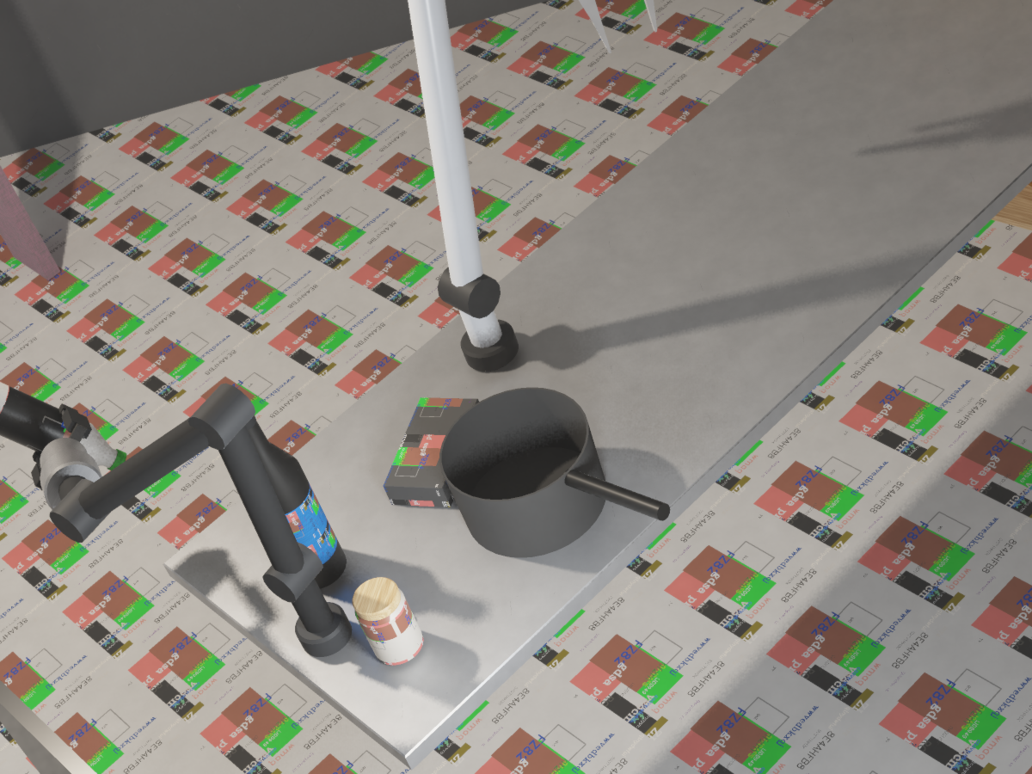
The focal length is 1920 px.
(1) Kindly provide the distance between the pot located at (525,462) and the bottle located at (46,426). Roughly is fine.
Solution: 0.6 meters
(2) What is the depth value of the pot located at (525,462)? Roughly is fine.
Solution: 2.6 meters
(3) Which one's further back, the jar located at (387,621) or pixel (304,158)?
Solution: pixel (304,158)
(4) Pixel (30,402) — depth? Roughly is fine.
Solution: 2.5 meters
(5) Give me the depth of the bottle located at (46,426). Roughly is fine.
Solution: 2.5 meters
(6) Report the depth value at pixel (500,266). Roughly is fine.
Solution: 4.0 meters
